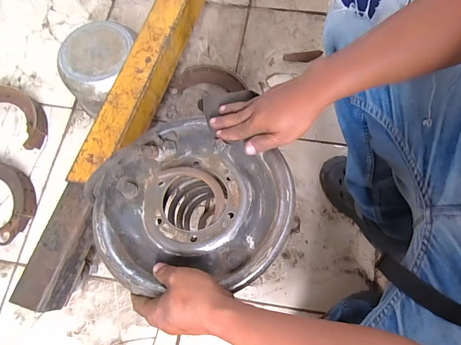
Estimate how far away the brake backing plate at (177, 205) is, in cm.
41.2
